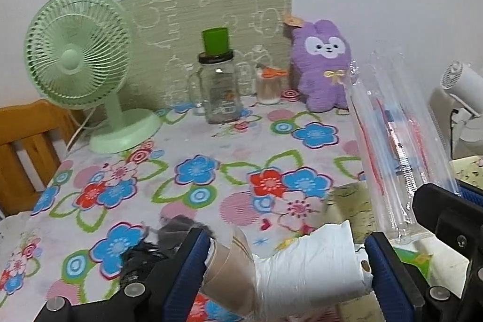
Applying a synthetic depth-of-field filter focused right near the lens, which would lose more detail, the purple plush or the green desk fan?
the purple plush
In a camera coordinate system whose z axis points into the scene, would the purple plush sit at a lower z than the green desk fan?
no
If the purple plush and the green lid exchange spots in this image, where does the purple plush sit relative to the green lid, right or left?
left
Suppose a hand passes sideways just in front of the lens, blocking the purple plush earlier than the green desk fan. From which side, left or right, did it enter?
right
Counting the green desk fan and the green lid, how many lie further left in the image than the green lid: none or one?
one
